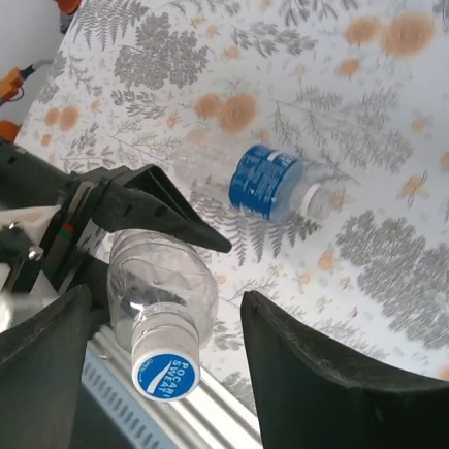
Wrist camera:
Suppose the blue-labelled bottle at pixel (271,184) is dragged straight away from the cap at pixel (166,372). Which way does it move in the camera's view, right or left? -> right
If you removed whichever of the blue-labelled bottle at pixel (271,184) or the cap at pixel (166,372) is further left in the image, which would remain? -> the blue-labelled bottle
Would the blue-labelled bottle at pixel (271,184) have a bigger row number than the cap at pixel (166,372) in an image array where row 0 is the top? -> no
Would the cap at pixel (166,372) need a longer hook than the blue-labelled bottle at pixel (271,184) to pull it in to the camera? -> no
